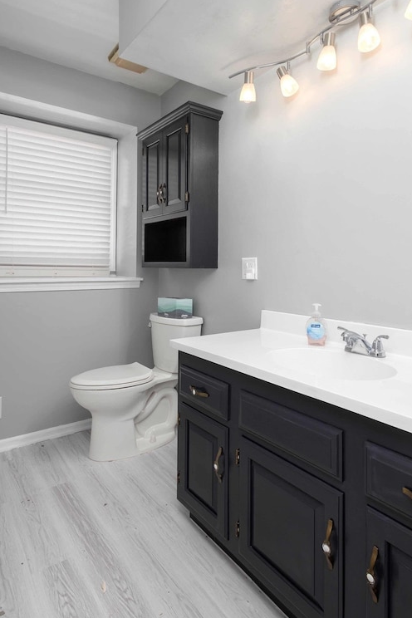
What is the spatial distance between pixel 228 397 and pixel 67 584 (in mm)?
890

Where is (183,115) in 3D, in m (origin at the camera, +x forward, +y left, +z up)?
(2.23, 0.13, 1.16)

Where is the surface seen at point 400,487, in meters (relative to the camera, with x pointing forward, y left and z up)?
(0.93, -0.45, -0.40)

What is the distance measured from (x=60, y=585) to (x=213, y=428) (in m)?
0.78

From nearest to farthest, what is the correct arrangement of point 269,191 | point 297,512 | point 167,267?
point 297,512, point 269,191, point 167,267

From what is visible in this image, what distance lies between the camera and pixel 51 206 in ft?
9.04

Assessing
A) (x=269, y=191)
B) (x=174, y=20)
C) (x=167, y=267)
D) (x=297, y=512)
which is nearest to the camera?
(x=297, y=512)

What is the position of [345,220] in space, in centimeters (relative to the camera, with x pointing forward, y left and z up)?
(162, -60, 38)

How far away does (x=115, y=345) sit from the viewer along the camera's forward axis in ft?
9.68

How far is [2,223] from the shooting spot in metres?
2.57

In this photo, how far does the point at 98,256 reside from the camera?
3021 mm

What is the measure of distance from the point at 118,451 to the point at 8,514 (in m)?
0.65

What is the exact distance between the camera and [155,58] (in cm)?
184

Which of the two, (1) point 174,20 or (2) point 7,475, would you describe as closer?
(1) point 174,20

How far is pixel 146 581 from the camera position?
1.53m

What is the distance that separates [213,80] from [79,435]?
2418mm

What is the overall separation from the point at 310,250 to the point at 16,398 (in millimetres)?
2045

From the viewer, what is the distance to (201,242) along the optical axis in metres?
2.33

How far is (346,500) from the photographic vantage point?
3.50 feet

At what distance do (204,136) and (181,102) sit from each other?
681mm

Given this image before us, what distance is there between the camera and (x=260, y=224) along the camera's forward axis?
2079 millimetres
